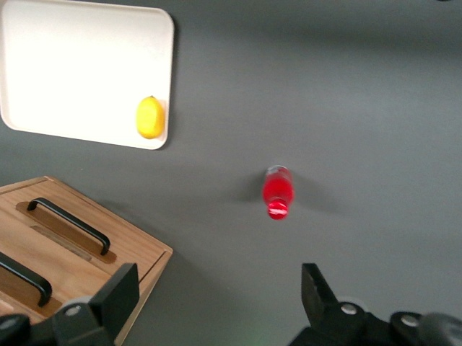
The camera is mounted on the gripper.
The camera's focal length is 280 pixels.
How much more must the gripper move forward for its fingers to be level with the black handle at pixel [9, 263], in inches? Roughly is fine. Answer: ~8 in
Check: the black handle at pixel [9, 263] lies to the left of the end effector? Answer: yep
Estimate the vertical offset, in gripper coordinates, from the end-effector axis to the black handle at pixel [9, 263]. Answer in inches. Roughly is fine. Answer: down by 4 in
